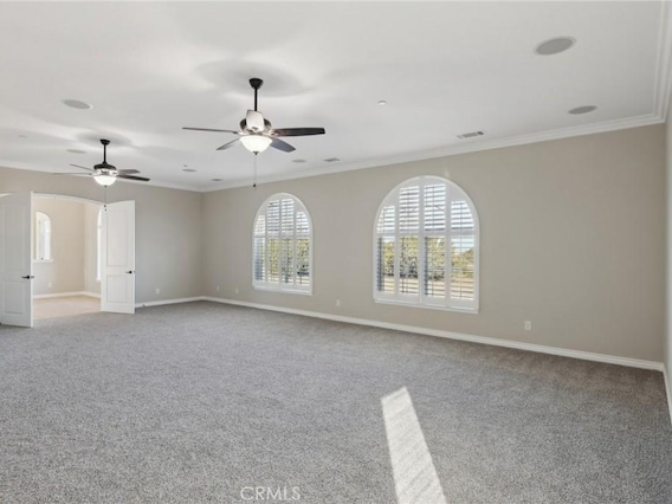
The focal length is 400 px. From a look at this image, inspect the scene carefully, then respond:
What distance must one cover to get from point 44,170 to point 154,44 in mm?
6242

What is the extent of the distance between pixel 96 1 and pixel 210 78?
118 centimetres

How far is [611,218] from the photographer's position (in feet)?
16.1

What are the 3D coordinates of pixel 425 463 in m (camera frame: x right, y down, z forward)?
(0.59, 1.41, 2.65)

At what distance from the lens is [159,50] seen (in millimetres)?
3076

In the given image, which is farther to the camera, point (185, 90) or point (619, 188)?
point (619, 188)

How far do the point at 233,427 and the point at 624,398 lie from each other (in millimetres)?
3602

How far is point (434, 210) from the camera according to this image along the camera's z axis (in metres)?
6.41

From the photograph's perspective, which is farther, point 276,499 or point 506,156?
point 506,156

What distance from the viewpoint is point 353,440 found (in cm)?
294

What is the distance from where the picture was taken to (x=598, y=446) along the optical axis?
114 inches

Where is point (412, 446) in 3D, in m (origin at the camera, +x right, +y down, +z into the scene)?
(0.55, 1.40, 2.86)

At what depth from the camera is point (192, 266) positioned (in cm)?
1013

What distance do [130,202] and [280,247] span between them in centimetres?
327

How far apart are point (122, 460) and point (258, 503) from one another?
106cm

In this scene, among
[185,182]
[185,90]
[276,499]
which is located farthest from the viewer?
[185,182]

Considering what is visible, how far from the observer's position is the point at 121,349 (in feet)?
17.6

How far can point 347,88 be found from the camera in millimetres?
3848

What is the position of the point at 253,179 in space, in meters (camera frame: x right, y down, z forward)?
(-1.87, -1.65, 8.93)

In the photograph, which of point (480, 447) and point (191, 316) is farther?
point (191, 316)

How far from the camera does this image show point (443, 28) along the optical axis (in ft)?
9.23

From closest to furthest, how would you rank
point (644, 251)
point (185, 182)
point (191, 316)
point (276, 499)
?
point (276, 499), point (644, 251), point (191, 316), point (185, 182)

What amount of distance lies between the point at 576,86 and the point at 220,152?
16.0 ft
